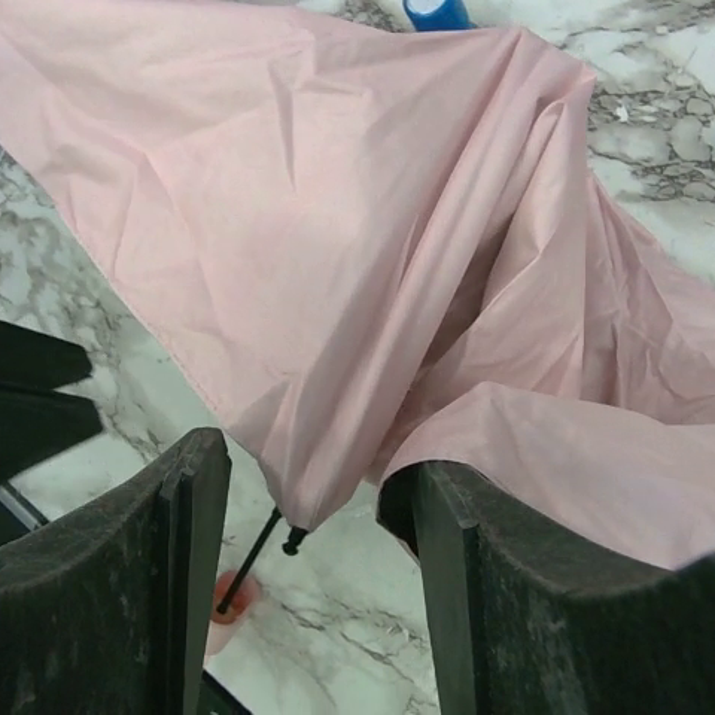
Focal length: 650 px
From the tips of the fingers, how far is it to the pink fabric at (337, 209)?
0.054 m

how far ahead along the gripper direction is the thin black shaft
0.069 m

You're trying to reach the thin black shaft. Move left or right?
left

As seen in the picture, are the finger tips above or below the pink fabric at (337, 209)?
below

